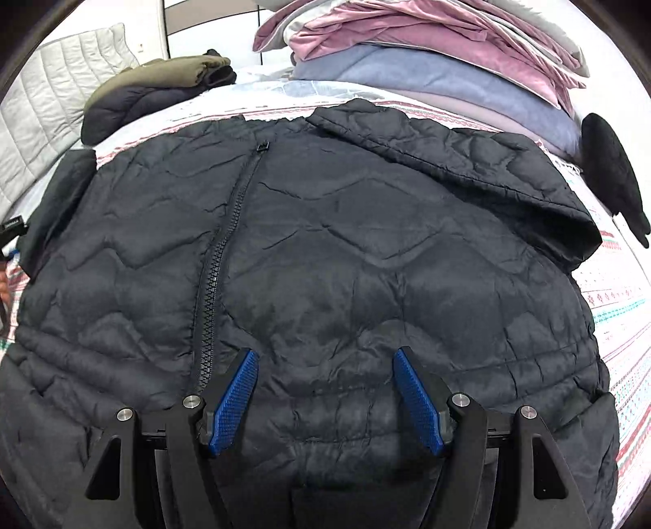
[request] distance from camera to the point at x=244, y=394, in millimeters? Format: JSON
[reply] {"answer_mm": 89}
[request] Where in the image can you see the large black quilted jacket? Format: JSON
[reply] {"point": [345, 260]}
